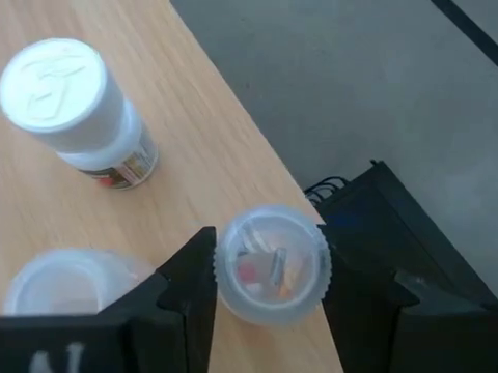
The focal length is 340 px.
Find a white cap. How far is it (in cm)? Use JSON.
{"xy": [59, 91], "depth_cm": 10.2}
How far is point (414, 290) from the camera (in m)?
0.065
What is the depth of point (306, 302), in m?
0.088
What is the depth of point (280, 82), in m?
1.036
